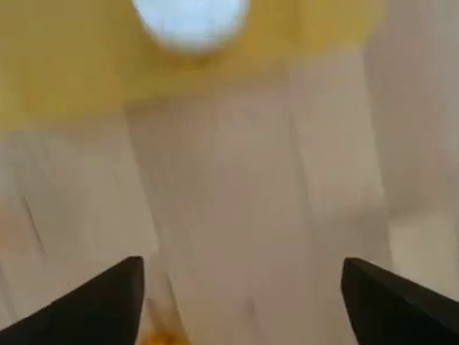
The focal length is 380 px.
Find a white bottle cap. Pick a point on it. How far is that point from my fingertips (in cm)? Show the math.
Where the fingertips would meet: at (248, 272), depth ≈ 10.9 cm
White bottle cap: at (192, 25), depth ≈ 14.0 cm
Forward = object depth − fingertip depth = 14.0 − 10.9 = 3.1 cm
Right of the fingertips ≈ -1.8 cm
Down from the fingertips ≈ -8.7 cm
Straight-line distance = √(forward² + right² + down²) = √(3.1² + (-1.8)² + (-8.7)²) = 9.4 cm
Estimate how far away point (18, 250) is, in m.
0.221
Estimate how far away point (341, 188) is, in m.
0.230
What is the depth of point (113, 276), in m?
0.087
